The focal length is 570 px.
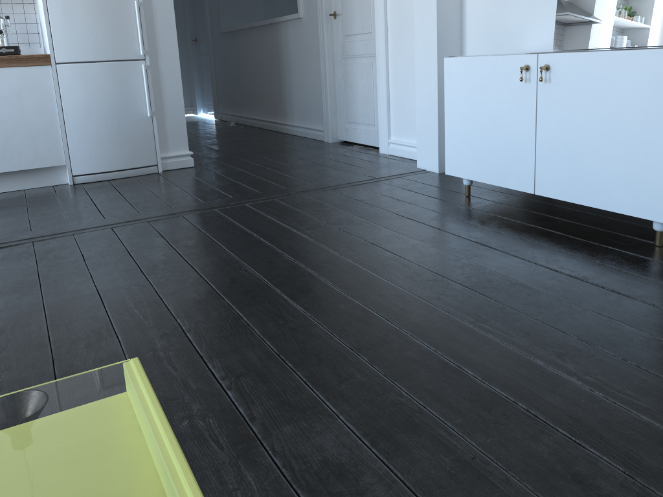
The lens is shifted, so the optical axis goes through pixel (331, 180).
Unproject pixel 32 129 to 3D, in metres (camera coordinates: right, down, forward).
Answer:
(-1.96, -0.33, 3.74)

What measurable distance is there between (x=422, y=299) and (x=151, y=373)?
0.83 metres

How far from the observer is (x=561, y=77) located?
7.63 ft

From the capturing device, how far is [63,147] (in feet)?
12.7

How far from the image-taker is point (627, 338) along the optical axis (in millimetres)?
1496

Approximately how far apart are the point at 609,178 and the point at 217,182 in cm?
237

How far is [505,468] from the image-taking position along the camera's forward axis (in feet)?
3.46

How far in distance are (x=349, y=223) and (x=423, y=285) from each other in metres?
0.80

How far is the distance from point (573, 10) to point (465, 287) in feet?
5.60

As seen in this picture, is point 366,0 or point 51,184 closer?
point 51,184

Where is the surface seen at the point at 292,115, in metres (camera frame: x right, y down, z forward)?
(-0.41, -0.68, 5.92)

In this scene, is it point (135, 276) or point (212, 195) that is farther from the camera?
point (212, 195)

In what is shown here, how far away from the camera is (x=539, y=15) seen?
3.05 metres

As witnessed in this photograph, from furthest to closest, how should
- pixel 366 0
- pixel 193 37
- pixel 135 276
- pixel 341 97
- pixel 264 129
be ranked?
1. pixel 193 37
2. pixel 264 129
3. pixel 341 97
4. pixel 366 0
5. pixel 135 276

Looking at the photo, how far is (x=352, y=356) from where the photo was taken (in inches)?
58.1

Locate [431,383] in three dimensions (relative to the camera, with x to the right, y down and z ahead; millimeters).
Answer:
(235, 476, 1338)

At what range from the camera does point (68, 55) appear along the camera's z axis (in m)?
3.76

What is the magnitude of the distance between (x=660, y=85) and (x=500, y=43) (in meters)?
1.42

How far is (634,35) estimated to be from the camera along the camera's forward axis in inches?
101

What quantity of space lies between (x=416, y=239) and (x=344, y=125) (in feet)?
9.36

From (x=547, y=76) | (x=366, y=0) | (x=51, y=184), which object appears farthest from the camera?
(x=366, y=0)

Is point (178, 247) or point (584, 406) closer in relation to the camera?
point (584, 406)

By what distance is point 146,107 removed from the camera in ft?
13.3
